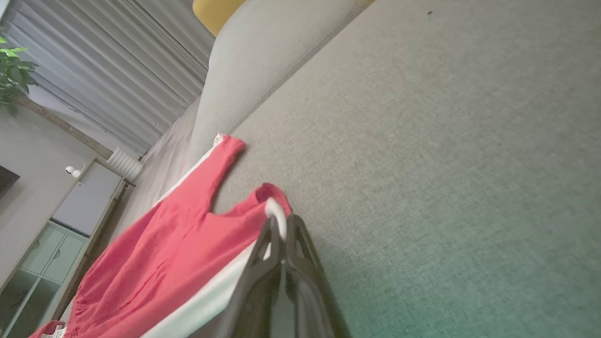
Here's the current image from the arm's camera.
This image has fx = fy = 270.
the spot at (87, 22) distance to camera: 304.6 cm
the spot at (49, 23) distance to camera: 295.4 cm
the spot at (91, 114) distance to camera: 348.5 cm
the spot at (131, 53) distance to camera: 328.8 cm
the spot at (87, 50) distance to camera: 316.0 cm
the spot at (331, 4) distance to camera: 63.4 cm
